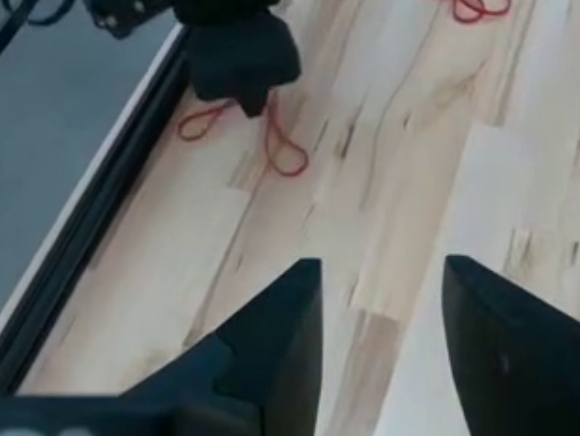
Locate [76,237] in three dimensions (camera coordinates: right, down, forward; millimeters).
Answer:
(-149, 13, 438)

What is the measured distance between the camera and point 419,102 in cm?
43.0

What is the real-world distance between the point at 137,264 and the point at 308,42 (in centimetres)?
21.7

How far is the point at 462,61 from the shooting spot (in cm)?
43.7

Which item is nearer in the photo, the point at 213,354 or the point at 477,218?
the point at 213,354

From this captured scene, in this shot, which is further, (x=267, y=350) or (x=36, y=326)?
(x=36, y=326)

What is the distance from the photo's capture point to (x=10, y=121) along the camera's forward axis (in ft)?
5.875

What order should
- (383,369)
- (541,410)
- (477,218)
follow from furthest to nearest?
(477,218)
(383,369)
(541,410)

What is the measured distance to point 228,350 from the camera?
7.2 centimetres

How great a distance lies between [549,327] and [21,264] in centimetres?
162.0

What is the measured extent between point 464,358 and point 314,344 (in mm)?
24

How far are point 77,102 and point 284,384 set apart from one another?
182.5 centimetres

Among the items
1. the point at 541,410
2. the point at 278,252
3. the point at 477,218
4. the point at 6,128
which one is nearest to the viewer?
the point at 541,410

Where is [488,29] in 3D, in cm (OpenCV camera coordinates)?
(15.1, -14.3, 44.4)

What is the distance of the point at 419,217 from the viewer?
391 mm

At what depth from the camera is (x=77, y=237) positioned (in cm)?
43.9

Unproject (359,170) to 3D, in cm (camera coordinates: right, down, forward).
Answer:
(4.9, -3.3, 41.9)

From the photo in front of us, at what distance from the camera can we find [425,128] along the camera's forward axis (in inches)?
16.50

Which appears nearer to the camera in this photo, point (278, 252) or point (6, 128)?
point (278, 252)

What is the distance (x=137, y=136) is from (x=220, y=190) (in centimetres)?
8.0

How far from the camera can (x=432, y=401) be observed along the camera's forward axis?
13.38 inches

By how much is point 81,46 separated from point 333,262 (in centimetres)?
170.7

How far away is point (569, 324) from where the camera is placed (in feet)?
0.254
